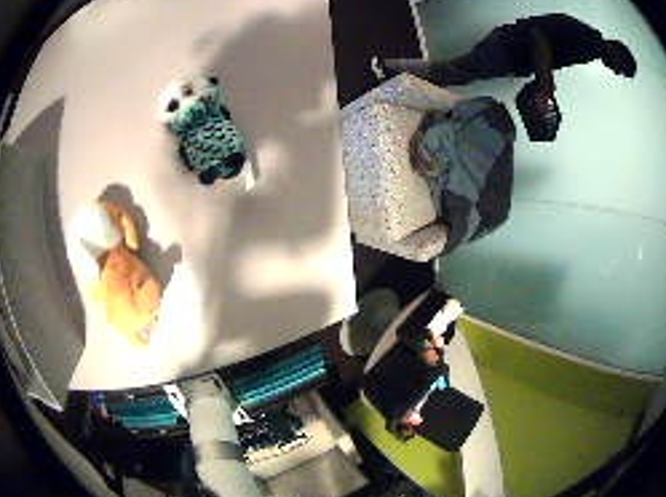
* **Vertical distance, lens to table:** 31.3 cm
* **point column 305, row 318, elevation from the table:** 0.0 cm
